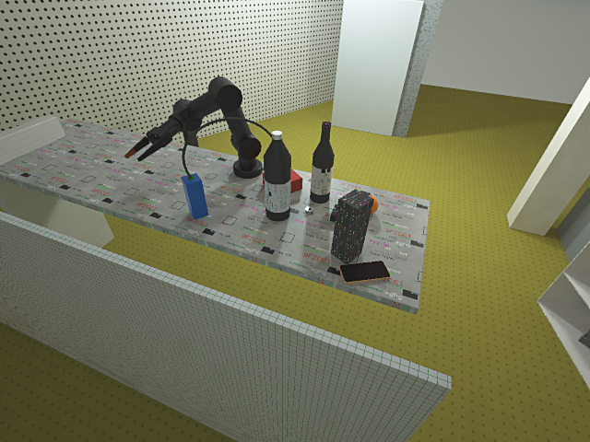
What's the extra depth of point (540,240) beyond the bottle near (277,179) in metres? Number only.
1.116
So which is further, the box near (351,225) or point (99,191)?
point (99,191)
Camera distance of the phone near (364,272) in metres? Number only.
0.922
